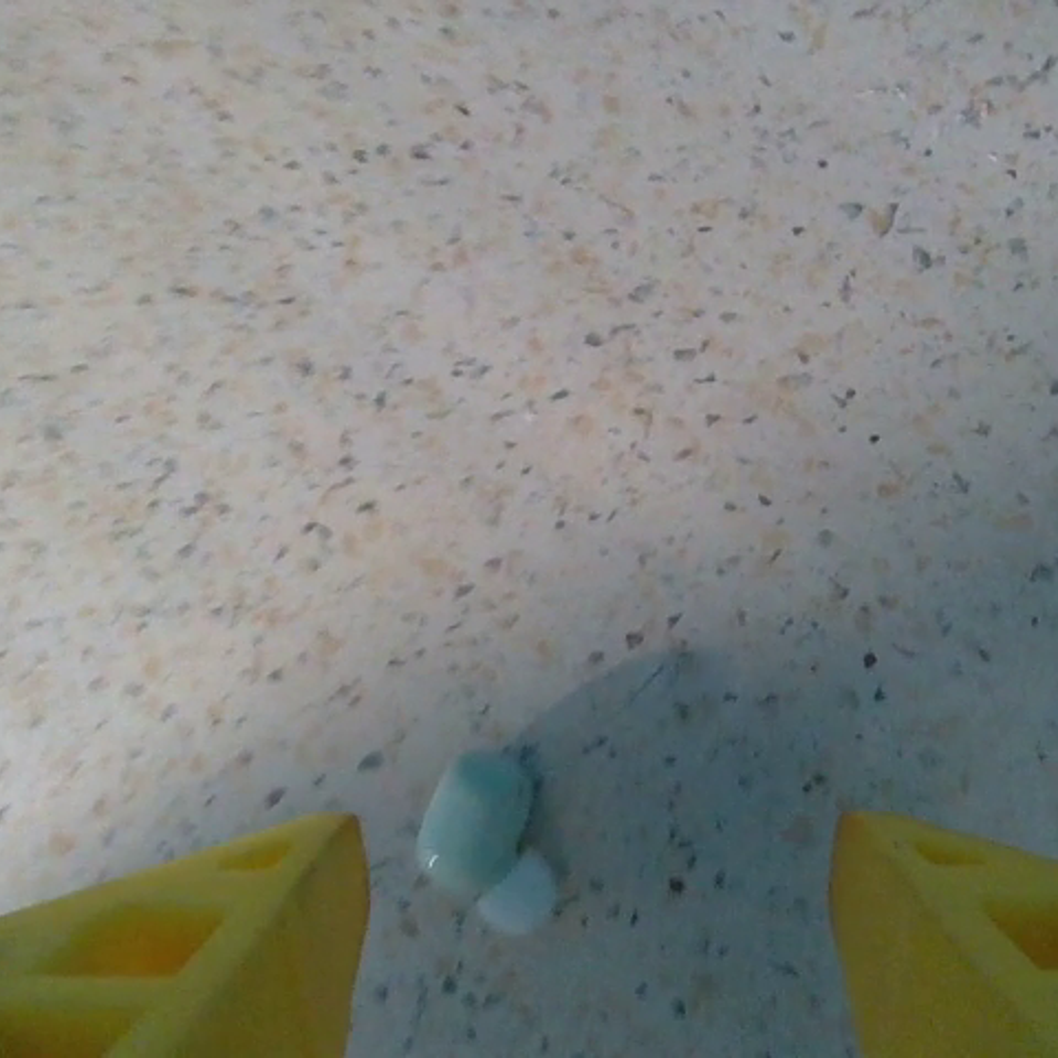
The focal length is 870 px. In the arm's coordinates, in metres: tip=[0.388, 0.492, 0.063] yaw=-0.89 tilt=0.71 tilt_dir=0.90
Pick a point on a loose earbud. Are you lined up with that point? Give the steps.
Loose earbud: at (477, 823)
Spot straight below the gripper: (649, 820)
Gap right in the picture ≈ -0.024 m
Gap up in the picture ≈ 0.000 m
Picture right, in the arm's axes = (cos(yaw), sin(yaw)) = (cos(-0.89), sin(-0.89)) = (0.629, -0.777)
Picture up, in the arm's axes = (-sin(yaw), cos(yaw)) = (0.777, 0.629)
Move = gap right · picture right + gap up · picture up = -0.024 · (0.629, -0.777) + 0.000 · (0.777, 0.629) = (-0.015, 0.019) m
New position = tip + move = (0.388, 0.492) + (-0.015, 0.019) = (0.373, 0.511) m
Length of the move = √((-0.015)² + 0.019²) = 0.024 m
Lined up (within 0.02 m)? 0.024 ≥ 0.02, so no
